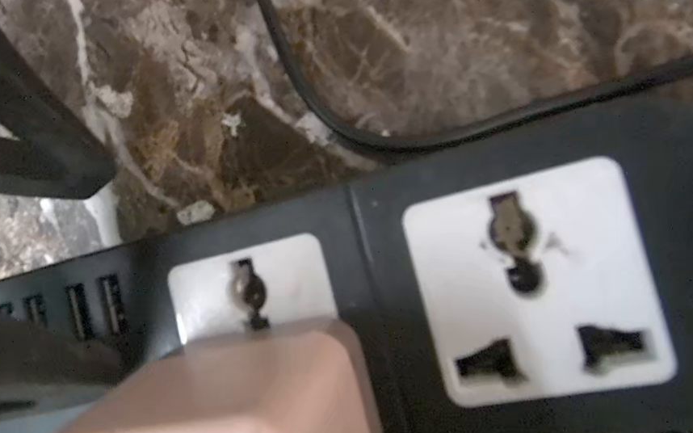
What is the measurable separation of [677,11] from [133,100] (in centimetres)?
12.4

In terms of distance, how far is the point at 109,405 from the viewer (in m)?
0.078

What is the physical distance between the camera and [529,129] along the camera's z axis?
0.321 feet

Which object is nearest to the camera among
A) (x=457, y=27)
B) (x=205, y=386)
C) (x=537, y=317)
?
(x=205, y=386)

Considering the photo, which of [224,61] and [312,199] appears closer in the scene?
[312,199]

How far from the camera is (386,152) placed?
131 mm

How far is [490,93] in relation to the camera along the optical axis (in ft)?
0.418

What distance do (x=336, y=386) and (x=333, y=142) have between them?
0.064 metres

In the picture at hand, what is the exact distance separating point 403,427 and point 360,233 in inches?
1.31

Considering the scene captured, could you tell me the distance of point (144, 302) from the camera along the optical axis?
0.111m

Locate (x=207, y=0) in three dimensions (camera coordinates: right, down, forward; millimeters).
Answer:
(-37, -53, 135)

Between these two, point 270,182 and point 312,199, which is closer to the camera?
point 312,199

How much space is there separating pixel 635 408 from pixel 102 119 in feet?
0.434

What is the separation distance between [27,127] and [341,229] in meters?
0.073

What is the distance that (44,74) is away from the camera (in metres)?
0.145

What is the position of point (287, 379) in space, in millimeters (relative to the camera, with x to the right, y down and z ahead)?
(-9, 21, 77)

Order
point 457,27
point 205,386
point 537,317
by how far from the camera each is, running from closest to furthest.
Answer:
point 205,386 → point 537,317 → point 457,27

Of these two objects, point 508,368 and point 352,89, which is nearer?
point 508,368

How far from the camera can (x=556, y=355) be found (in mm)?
100

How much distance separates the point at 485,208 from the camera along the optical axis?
0.100 metres

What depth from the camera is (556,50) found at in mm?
125

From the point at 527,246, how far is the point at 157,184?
92 mm

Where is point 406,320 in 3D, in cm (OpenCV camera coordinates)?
(1.0, 1.7, 10.3)
